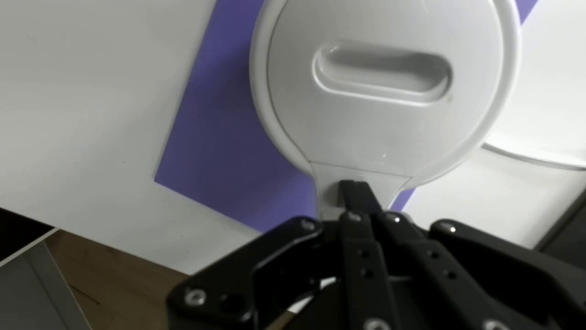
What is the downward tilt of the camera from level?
72 degrees
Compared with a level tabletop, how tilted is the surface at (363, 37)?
3 degrees
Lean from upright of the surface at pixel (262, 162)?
90 degrees
